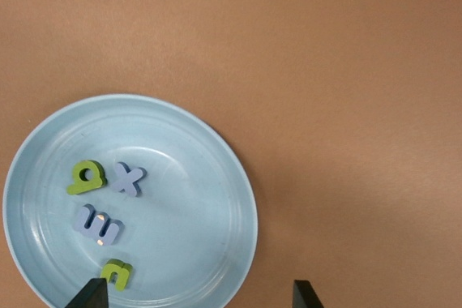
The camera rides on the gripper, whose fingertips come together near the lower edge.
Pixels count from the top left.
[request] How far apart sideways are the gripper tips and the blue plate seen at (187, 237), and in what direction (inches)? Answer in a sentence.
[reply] The sideways correction needed to align the end effector with the blue plate seen at (187, 237) is 0.7 in left.
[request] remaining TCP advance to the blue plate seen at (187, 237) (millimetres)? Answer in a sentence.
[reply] In the gripper's forward direction, the gap from the tips to the blue plate seen at (187, 237) measures 101 mm.
